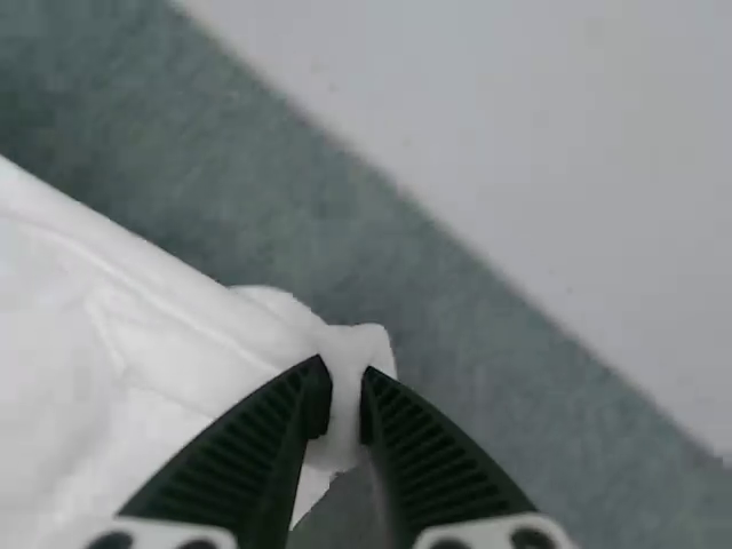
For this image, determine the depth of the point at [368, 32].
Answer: ~9.6 in
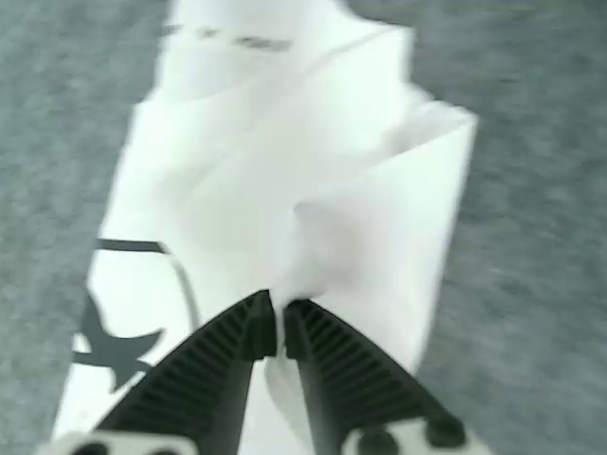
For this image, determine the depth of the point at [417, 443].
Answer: ~2.8 in
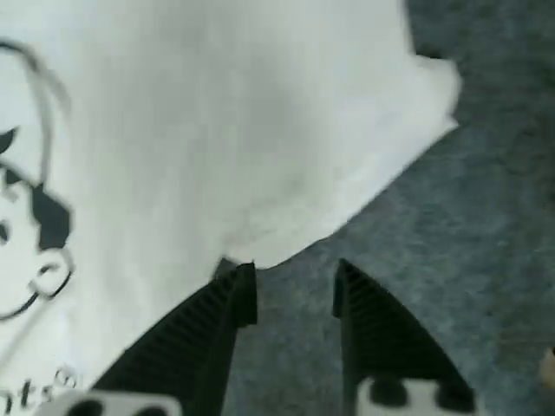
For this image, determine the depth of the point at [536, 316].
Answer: ~7.1 in
